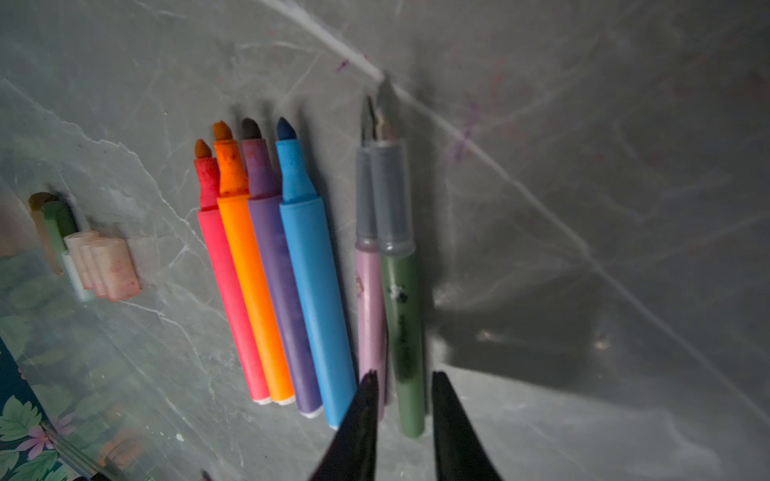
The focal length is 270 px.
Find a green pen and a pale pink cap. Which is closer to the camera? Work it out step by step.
Green pen: at (394, 227), depth ≈ 8.2 cm
Pale pink cap: at (110, 249), depth ≈ 16.8 cm
Depths: 8.2 < 16.8
Answer: green pen
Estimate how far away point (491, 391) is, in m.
0.10
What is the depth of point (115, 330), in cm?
22.9
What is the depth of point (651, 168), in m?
0.07
